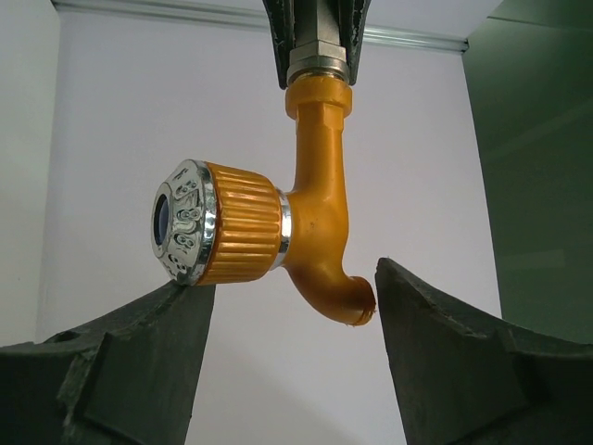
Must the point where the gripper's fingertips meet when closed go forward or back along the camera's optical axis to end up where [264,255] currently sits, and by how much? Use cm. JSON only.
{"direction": "back", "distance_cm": 3.4}

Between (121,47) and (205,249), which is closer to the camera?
(205,249)

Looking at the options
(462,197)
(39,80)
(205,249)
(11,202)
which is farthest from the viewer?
(462,197)

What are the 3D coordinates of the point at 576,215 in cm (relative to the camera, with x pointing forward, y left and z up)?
(165.4, -128.1, 3.1)

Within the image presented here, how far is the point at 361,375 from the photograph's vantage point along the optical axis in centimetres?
73.2

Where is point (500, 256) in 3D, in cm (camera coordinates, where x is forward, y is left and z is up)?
(154.0, -86.2, -14.6)

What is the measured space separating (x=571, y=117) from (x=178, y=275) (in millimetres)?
2204

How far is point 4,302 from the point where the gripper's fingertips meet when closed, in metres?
0.558

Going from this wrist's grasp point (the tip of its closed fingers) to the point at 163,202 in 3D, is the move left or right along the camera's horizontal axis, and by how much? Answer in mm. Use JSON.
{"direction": "left", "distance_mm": 41}

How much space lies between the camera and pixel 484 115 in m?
1.640

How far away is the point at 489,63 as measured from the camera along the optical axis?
170.0 centimetres

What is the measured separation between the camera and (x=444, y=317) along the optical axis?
86 mm

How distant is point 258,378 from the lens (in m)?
0.686

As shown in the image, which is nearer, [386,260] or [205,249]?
[205,249]

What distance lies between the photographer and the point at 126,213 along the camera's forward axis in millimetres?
688

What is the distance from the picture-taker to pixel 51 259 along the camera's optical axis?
641 millimetres

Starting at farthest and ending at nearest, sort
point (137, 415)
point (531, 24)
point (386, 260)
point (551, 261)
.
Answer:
point (531, 24) → point (551, 261) → point (386, 260) → point (137, 415)

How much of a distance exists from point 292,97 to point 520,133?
6.152 ft

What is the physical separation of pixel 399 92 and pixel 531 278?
1163 mm

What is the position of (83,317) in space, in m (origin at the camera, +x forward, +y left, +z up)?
(0.637, 0.383, -0.169)

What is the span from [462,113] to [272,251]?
934 mm

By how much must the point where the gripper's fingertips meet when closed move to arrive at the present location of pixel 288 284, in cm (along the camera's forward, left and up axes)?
(58.5, 2.0, -10.8)

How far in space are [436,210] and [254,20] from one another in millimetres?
600

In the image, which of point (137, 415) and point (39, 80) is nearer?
point (137, 415)

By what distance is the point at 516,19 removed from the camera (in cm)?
180.2

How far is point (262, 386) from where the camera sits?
2.248 feet

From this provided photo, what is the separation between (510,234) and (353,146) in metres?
1.123
